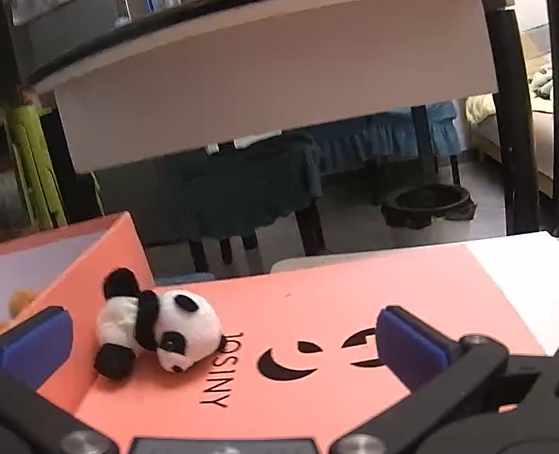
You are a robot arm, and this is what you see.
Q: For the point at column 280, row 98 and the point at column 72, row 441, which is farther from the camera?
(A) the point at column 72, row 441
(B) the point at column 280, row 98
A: B
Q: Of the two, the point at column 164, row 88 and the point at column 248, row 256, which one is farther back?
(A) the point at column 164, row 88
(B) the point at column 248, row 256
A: B
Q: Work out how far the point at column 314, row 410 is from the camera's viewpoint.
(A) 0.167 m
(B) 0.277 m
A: B
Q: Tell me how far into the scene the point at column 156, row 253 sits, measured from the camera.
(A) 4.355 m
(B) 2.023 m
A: B
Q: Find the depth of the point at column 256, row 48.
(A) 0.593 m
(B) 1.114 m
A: A
